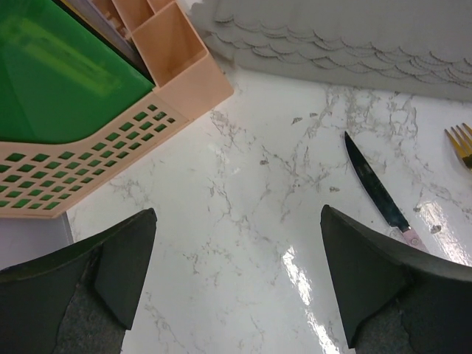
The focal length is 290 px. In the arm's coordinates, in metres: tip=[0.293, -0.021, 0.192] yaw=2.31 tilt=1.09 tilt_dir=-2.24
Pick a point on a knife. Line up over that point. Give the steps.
Knife: at (371, 182)
Where the gripper would land: (288, 223)
Error right in the picture ≈ 0.088 m
Error up in the picture ≈ 0.042 m
Picture right, in the arm's axes = (cos(yaw), sin(yaw)) = (cos(2.31), sin(2.31)) = (-0.674, 0.739)
Picture up, in the arm's axes = (-sin(yaw), cos(yaw)) = (-0.739, -0.674)
Move = error right · picture right + error up · picture up = 0.088 · (-0.674, 0.739) + 0.042 · (-0.739, -0.674) = (-0.090, 0.037) m
New position = tip + move = (0.293, -0.021) + (-0.090, 0.037) = (0.203, 0.016) m
Length of the move = √((-0.090)² + 0.037²) = 0.097 m
Lined up before the move (within 0.02 m)? 0.097 ≥ 0.02, so no
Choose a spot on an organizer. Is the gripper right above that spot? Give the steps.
Organizer: at (45, 178)
Where the gripper would land: (288, 223)
Error right in the picture ≈ -0.267 m
Error up in the picture ≈ 0.054 m
Picture right, in the arm's axes = (cos(yaw), sin(yaw)) = (cos(2.31), sin(2.31)) = (-0.674, 0.739)
Picture up, in the arm's axes = (-sin(yaw), cos(yaw)) = (-0.739, -0.674)
Move = error right · picture right + error up · picture up = -0.267 · (-0.674, 0.739) + 0.054 · (-0.739, -0.674) = (0.140, -0.234) m
New position = tip + move = (0.293, -0.021) + (0.140, -0.234) = (0.433, -0.255) m
Length of the move = √(0.140² + (-0.234)²) = 0.273 m
Lined up (within 0.02 m)? 0.273 ≥ 0.02, so no
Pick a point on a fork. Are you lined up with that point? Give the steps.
Fork: at (461, 145)
Where the gripper would land: (288, 223)
Error right in the picture ≈ 0.175 m
Error up in the picture ≈ 0.073 m
Picture right, in the arm's axes = (cos(yaw), sin(yaw)) = (cos(2.31), sin(2.31)) = (-0.674, 0.739)
Picture up, in the arm's axes = (-sin(yaw), cos(yaw)) = (-0.739, -0.674)
Move = error right · picture right + error up · picture up = 0.175 · (-0.674, 0.739) + 0.073 · (-0.739, -0.674) = (-0.172, 0.080) m
New position = tip + move = (0.293, -0.021) + (-0.172, 0.080) = (0.121, 0.059) m
Length of the move = √((-0.172)² + 0.080²) = 0.190 m
Lined up (within 0.02 m)? 0.190 ≥ 0.02, so no
